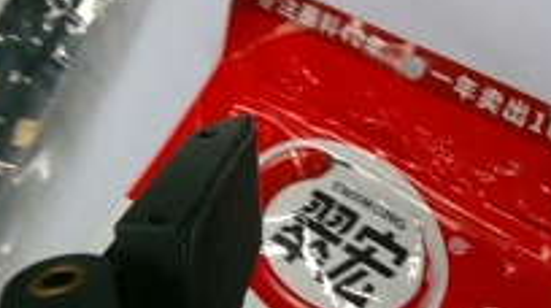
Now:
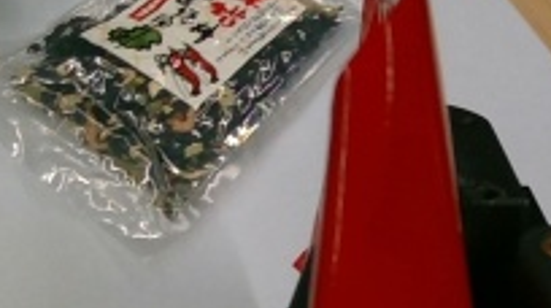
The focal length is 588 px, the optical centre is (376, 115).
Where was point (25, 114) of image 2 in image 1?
out of view
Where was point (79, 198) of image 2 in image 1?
out of view
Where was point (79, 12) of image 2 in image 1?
out of view
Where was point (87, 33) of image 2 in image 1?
out of view
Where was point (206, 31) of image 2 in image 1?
out of view
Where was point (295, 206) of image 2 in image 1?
hidden
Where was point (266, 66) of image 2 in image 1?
[34, 8]
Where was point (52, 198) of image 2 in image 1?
out of view
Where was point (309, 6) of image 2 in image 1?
out of view
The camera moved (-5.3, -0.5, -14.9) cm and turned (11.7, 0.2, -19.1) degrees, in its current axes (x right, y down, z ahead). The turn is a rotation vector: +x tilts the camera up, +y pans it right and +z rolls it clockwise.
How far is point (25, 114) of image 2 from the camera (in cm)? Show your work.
In image 1: out of view, so can't triangulate
Depth ≈ 36.2 cm
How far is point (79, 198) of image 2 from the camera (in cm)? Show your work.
In image 1: out of view, so can't triangulate
Depth ≈ 34.3 cm
